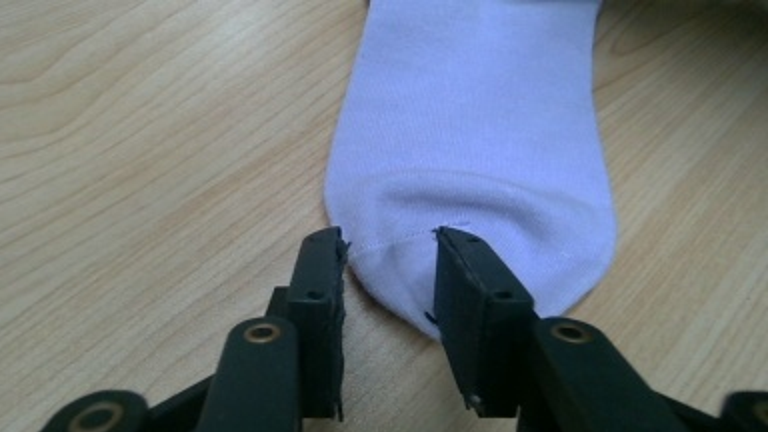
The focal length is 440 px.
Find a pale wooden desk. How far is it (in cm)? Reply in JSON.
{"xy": [103, 151], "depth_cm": 12.9}
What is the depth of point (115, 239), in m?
0.116
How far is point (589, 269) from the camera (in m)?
0.101
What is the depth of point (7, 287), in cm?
10.9
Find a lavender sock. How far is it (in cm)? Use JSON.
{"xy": [481, 131], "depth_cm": 12.5}
